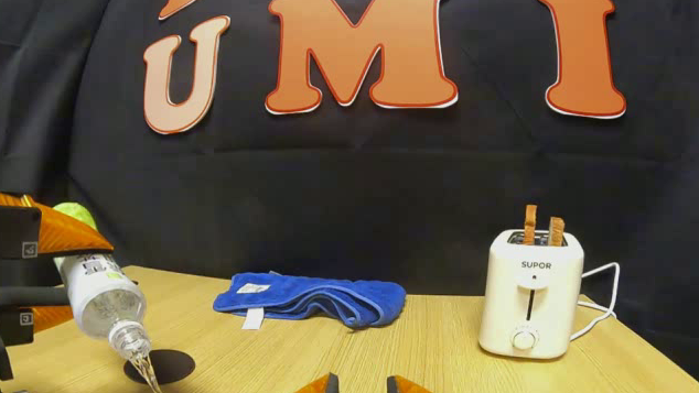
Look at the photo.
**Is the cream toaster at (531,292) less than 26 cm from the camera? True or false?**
False

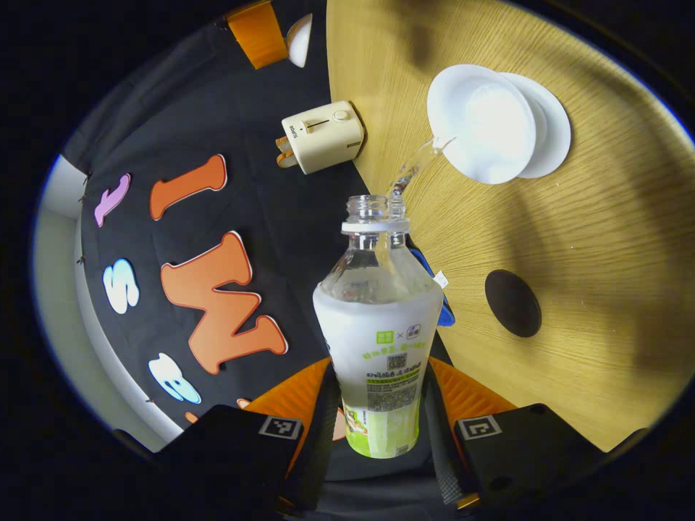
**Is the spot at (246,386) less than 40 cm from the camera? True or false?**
False

